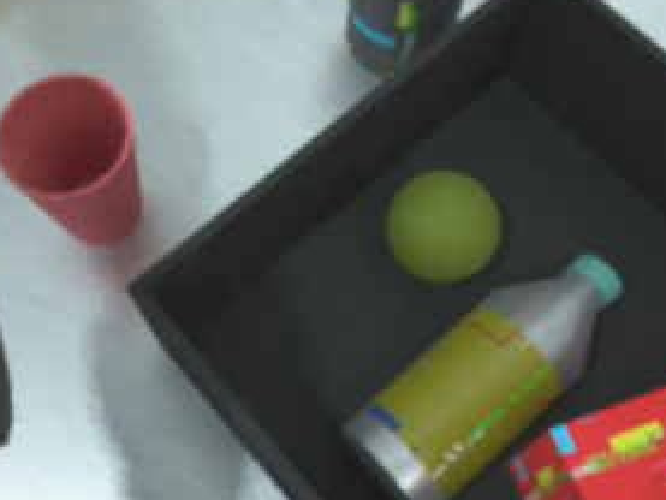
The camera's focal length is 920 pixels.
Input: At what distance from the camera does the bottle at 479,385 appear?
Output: approx. 49 cm
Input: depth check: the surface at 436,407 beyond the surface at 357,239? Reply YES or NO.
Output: NO
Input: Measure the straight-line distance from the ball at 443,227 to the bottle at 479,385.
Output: approx. 9 cm
